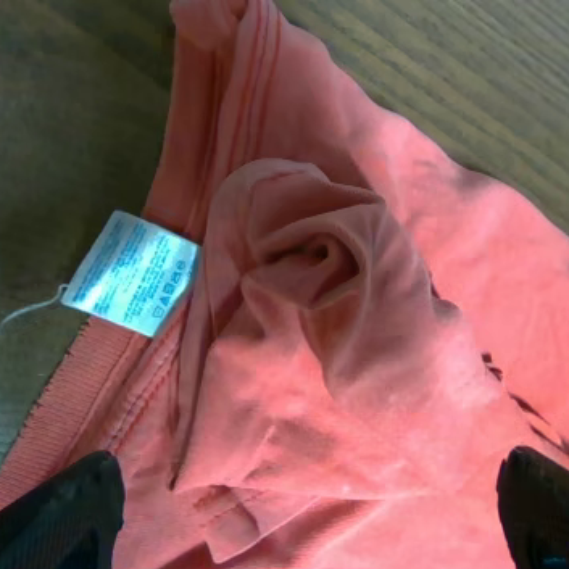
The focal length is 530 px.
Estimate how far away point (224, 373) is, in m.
0.15
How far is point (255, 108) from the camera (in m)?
0.17
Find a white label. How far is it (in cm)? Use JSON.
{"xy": [134, 274], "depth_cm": 15.6}
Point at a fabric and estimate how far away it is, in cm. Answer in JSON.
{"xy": [402, 336], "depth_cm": 14.6}
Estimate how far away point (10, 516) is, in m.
0.07
